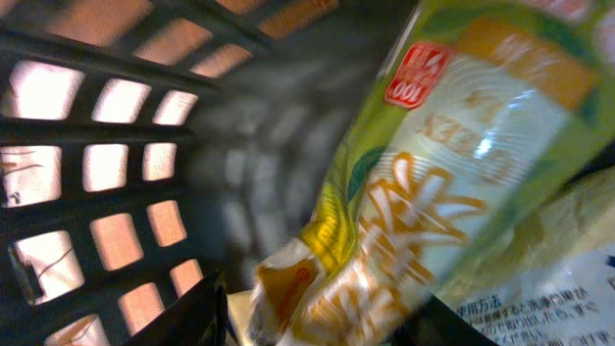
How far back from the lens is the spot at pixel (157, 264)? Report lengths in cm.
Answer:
Roughly 13.1 cm
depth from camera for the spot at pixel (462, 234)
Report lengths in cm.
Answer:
Roughly 6.5 cm
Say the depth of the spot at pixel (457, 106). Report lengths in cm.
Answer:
Roughly 6.6 cm
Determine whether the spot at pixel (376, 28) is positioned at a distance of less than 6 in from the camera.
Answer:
Yes
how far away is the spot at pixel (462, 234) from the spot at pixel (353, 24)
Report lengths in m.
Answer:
Roughly 0.085 m
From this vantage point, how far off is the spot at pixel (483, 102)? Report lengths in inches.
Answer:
Roughly 2.5 in
